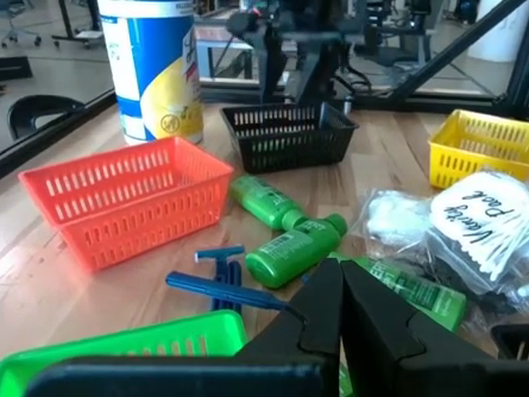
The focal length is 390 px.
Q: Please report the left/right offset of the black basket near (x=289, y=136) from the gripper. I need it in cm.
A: Left 2.8 centimeters
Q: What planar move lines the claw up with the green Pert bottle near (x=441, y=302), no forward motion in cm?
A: Right 8.3 centimeters, down 8.8 centimeters
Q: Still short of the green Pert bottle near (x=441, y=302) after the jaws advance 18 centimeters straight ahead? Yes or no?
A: No
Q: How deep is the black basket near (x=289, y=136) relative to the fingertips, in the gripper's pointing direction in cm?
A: About 36.5 centimeters
